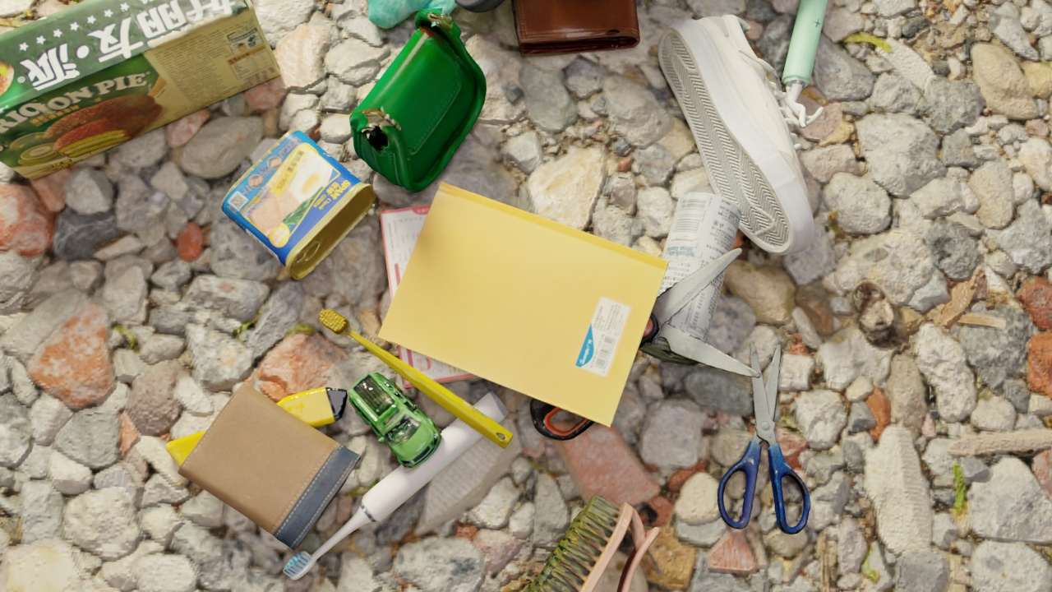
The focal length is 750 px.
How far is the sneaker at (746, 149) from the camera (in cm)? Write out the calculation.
Opposite edges: (696, 19), (795, 252)
Actual size parallel to the image plane ~ 23.1 cm
Size in pixels = sqrt((795 - 696)**2 + (252 - 19)**2) = 253 px
Depth = focal length * actual size / size in pixels = 750 * 23.1 / 253 = 68.5 cm
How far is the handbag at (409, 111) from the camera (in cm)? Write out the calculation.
Opposite edges: (458, 26), (367, 165)
Actual size parallel to the image plane ~ 14.1 cm
Size in pixels = sqrt((458 - 367)**2 + (165 - 26)**2) = 166 px
Depth = focal length * actual size / size in pixels = 750 * 14.1 / 166 = 63.7 cm
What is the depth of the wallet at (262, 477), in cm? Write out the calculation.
Opposite edges: (169, 441), (308, 534)
Actual size parallel to the image plane ~ 13.5 cm
Size in pixels = sqrt((308 - 169)**2 + (534 - 441)**2) = 167 px
Depth = focal length * actual size / size in pixels = 750 * 13.5 / 167 = 60.6 cm
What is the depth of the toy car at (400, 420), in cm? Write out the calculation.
Opposite edges: (357, 381), (429, 457)
Actual size parallel to the image plane ~ 8.6 cm
Size in pixels = sqrt((429 - 357)**2 + (457 - 381)**2) = 105 px
Depth = focal length * actual size / size in pixels = 750 * 8.6 / 105 = 61.4 cm
